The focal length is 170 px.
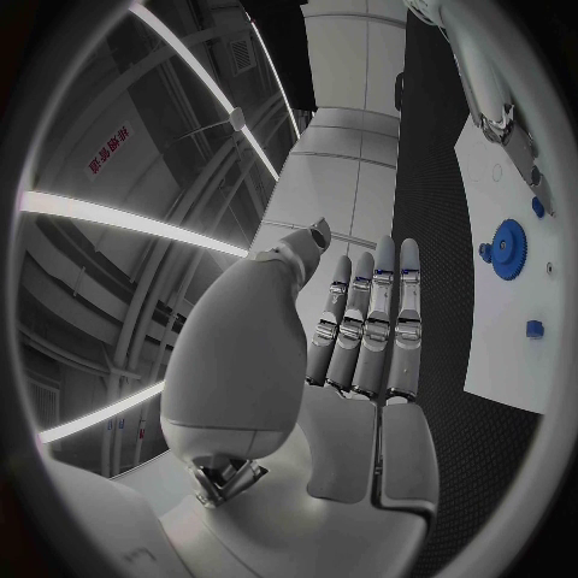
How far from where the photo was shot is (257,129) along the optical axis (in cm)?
211.2

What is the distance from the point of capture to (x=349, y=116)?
182.5 cm

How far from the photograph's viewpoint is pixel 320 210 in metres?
1.292

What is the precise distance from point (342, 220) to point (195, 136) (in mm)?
2036

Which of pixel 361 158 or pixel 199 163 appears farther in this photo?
pixel 199 163

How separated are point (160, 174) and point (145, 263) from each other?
0.847 m

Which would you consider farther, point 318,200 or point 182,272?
point 182,272

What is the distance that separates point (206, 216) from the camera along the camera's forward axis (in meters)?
2.030

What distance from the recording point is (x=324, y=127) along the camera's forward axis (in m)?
1.814

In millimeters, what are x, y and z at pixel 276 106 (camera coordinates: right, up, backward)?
(-303, 2794, -2366)

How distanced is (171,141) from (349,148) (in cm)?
212.2

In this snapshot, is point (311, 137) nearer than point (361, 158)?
No

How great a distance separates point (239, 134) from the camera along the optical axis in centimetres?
185.8

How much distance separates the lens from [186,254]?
1.891m

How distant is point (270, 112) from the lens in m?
2.252

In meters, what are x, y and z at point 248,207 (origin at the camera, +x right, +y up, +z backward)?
(-0.787, 1.199, -2.760)

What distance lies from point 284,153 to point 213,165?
230.1 cm

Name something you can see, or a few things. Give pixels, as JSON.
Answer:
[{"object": "gear", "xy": [509, 249]}, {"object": "peg", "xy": [534, 328]}]
